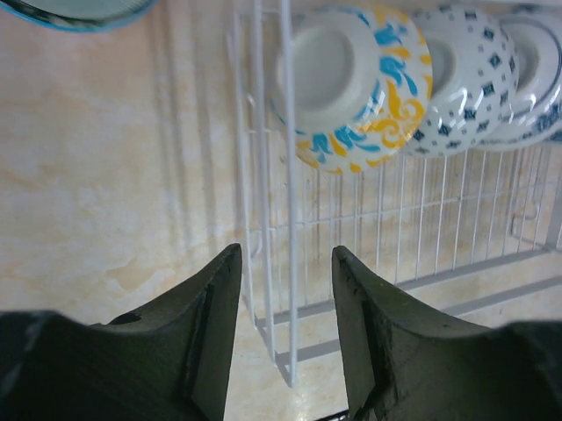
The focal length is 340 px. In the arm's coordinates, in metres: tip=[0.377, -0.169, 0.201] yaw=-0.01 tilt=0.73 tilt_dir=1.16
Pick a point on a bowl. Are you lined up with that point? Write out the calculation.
Bowl: pixel (362, 60)
Where the gripper would land if it went straight down: (224, 193)
Gap right in the image: about 0.061 m
Gap up in the image: about 0.093 m
Image right, in the arm's axes = (cos(yaw), sin(yaw)) = (cos(-0.01), sin(-0.01)) = (1.000, -0.010)
Image up, in the arm's axes = (-sin(yaw), cos(yaw)) = (0.010, 1.000)
Move = gap right * image right + gap up * image up = 0.061 * (1.000, -0.010) + 0.093 * (0.010, 1.000) = (0.062, 0.092) m
Goal = tip + move = (0.377, -0.169) + (0.062, 0.092) = (0.439, -0.077) m
Distance to move = sqrt(0.062^2 + 0.092^2) = 0.111 m
Lined up (within 0.02 m)? 0.111 >= 0.02, so no
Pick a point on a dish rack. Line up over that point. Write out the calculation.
Dish rack: pixel (434, 221)
Where the gripper would land if it went straight down: (224, 193)
Gap right in the image: about 0.256 m
Gap up in the image: about -0.051 m
Image right, in the arm's axes = (cos(yaw), sin(yaw)) = (cos(-0.01), sin(-0.01)) = (1.000, -0.010)
Image up, in the arm's axes = (-sin(yaw), cos(yaw)) = (0.010, 1.000)
Move = gap right * image right + gap up * image up = 0.256 * (1.000, -0.010) + (-0.051) * (0.010, 1.000) = (0.255, -0.054) m
Goal = tip + move = (0.377, -0.169) + (0.255, -0.054) = (0.632, -0.223) m
Distance to move = sqrt(0.255^2 + (-0.054)^2) = 0.261 m
Already lined up (within 0.02 m)? 0.261 >= 0.02, so no
